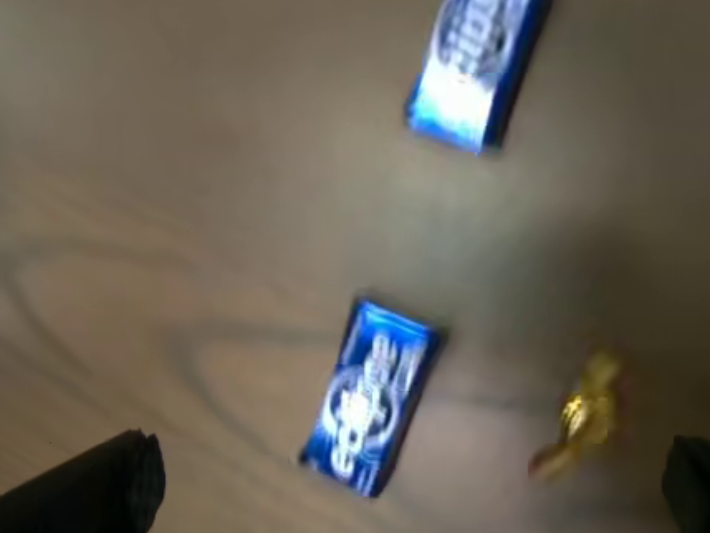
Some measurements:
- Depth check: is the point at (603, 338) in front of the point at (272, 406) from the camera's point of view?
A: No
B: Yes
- B
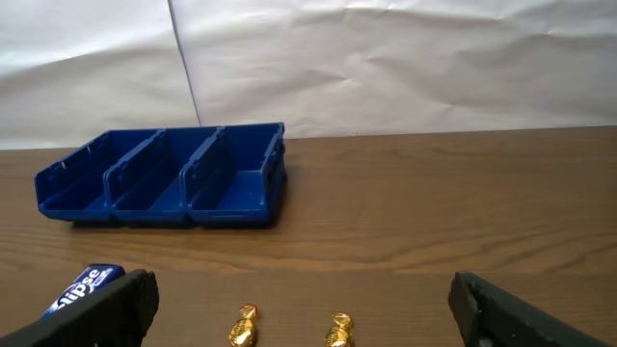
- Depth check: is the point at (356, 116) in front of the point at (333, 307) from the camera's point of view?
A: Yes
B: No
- B
